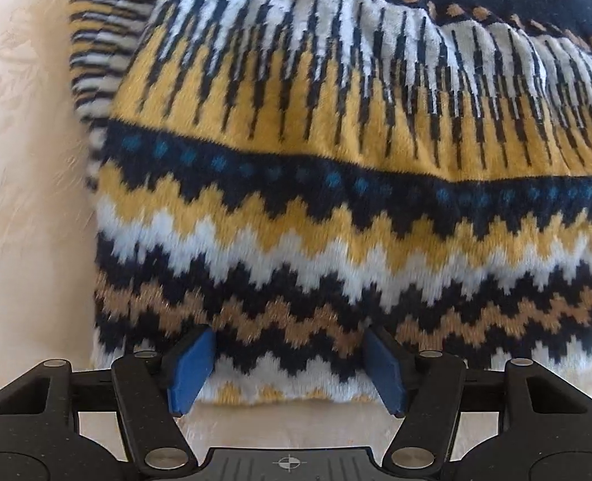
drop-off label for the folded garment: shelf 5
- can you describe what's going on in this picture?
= a knit garment with zigzag and striped bands in yellow, black, white, brown and blue is lying on a pale cream surface. a black gripper with blue pads on its fingers reaches in from the bottom, with its fingertips over the lower edge of the fabric.
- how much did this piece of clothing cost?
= can't tell from a photo
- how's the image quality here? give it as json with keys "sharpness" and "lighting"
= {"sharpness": "a bit soft, but the knit pattern is clear", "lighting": "soft and fairly even"}
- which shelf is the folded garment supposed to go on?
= it should go on shelf 5.
- Estimate the distance between the camera and the striped sleeve seen at (105,30). Give it in cm. Round it. Just the number.
= 16
